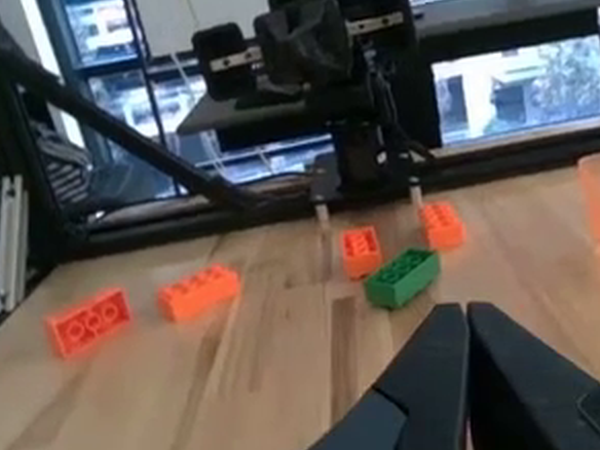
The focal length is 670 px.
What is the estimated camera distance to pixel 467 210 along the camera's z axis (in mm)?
671

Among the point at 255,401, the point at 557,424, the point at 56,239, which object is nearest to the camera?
the point at 557,424

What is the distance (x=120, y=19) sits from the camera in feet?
11.926

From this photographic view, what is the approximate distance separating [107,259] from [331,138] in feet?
0.922

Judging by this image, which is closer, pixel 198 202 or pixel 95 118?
pixel 95 118

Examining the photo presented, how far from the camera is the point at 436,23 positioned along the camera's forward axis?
1.062 meters

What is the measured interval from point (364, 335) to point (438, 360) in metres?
0.410

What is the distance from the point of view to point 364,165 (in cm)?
74.5

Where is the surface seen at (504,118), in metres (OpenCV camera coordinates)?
(1.094, -0.571, 3.422)

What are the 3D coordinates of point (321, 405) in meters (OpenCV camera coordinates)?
(0.015, 0.112, 0.417)

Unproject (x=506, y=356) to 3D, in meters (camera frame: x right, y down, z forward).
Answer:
(0.026, 0.017, 0.081)

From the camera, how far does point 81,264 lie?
78.0 centimetres

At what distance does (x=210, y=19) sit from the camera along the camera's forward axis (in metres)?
3.289

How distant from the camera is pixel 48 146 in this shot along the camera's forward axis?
87.8 centimetres

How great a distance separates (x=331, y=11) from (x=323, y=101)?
0.557 feet

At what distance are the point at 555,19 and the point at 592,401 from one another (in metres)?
1.138

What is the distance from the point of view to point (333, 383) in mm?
438

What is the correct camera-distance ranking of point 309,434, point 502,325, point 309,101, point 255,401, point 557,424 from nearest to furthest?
1. point 557,424
2. point 502,325
3. point 309,434
4. point 255,401
5. point 309,101

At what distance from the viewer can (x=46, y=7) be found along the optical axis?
3630 mm

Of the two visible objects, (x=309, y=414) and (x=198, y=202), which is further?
(x=198, y=202)

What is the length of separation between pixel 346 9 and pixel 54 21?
11.379 ft

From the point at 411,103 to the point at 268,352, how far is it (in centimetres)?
61.6

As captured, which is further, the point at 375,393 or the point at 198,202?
the point at 198,202
